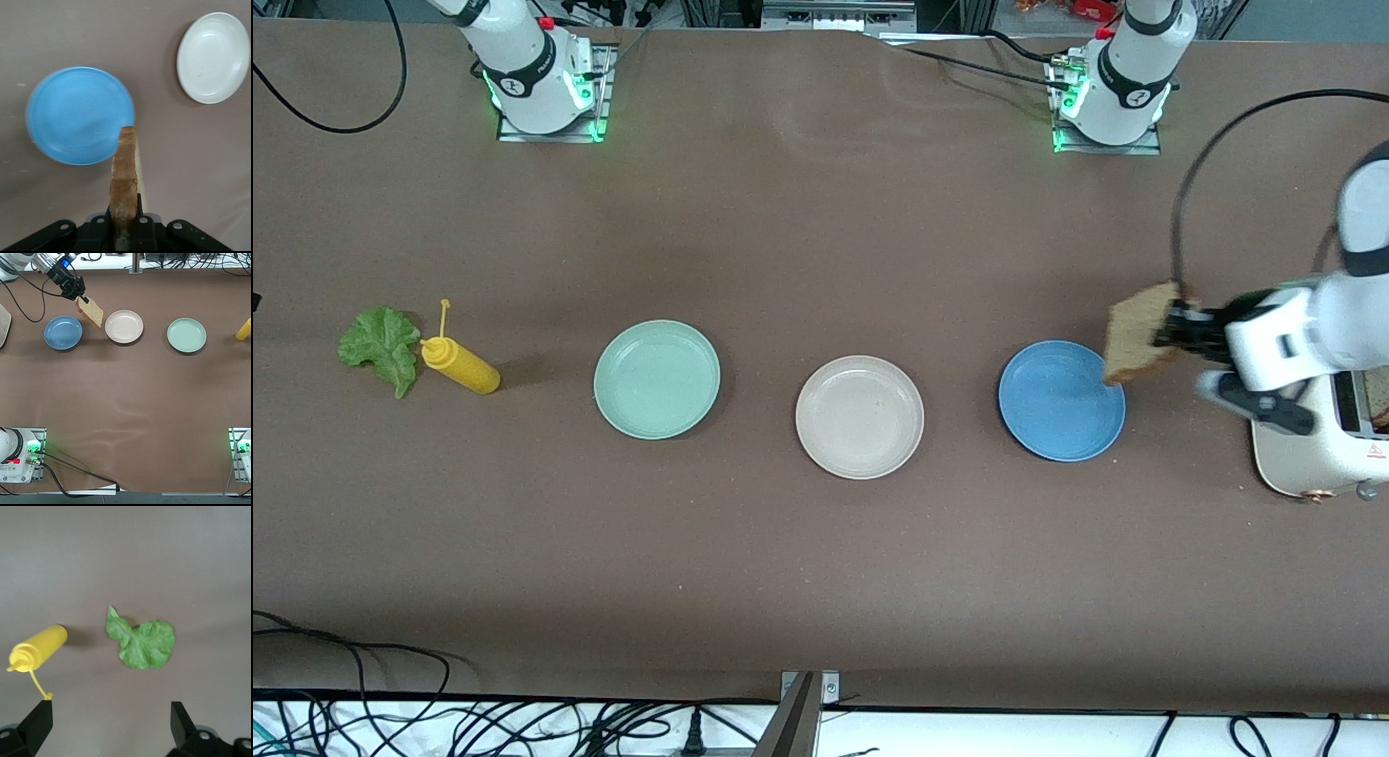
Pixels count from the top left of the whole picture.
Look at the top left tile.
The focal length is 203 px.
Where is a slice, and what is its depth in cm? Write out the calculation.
Location: (124, 173)
Endpoints: (109, 188), (136, 188)
Apparent size = 136 − 109 = 27 px
True size ≈ 1.7 cm
Depth = focal length × true size ÷ apparent size = 203 × 1.7 ÷ 27 = 12.8 cm
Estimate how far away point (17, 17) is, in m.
0.331
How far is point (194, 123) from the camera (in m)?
0.527
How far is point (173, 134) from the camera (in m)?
0.515
